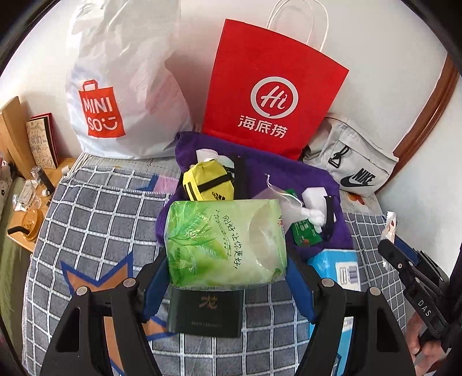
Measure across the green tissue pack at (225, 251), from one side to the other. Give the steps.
Actual span ≈ 5.6 cm
Edge pixels: (224, 200), (226, 290)
Span in pixels = √((226 − 224)² + (290 − 200)²) = 90 px
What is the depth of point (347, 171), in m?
0.37
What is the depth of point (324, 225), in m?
0.31
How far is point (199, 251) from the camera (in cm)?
9.9
